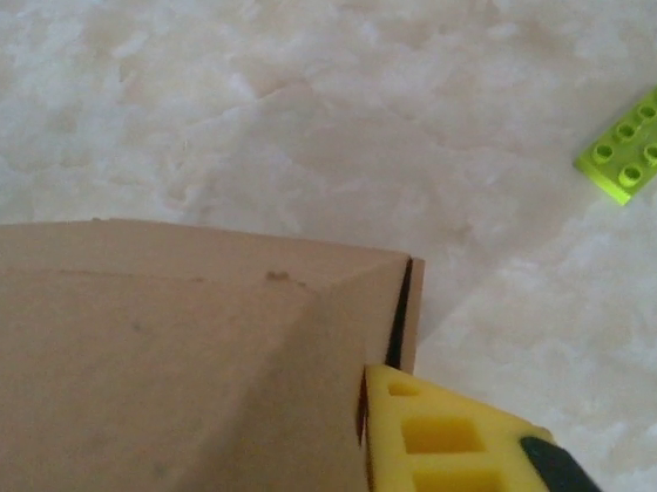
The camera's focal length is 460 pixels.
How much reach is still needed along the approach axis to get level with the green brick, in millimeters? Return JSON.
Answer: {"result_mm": 152}
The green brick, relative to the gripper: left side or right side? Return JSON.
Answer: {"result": "right"}
